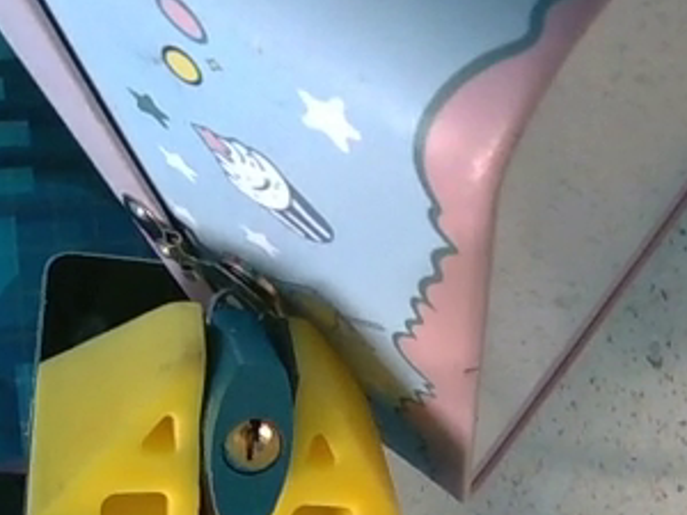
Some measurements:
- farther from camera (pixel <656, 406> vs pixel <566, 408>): pixel <566, 408>
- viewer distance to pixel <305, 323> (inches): 5.3
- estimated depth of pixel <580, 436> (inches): 12.9
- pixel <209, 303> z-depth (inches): 5.4
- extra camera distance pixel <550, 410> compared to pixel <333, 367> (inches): 8.4
